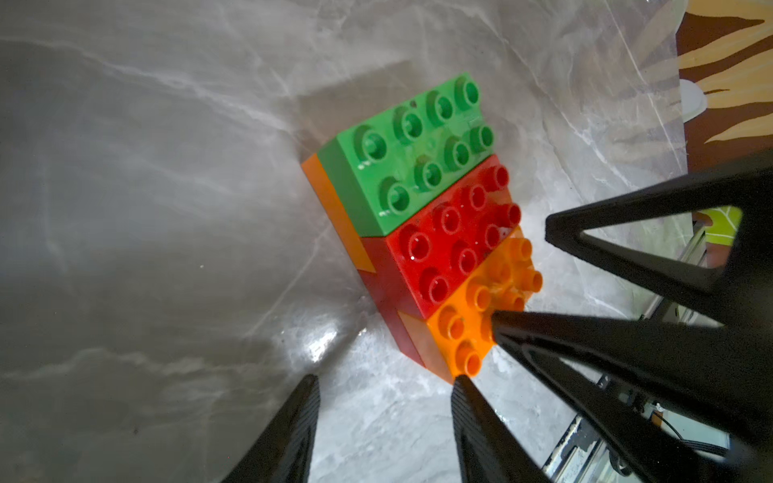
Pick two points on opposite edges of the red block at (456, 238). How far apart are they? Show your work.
True size ≈ 6.1 cm
Endpoints: (382, 286), (513, 203)
Size in the image = √((513 - 382)² + (286 - 203)²) = 155 px
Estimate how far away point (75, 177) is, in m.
0.077
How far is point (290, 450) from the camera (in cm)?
6.8
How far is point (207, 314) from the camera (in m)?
0.094
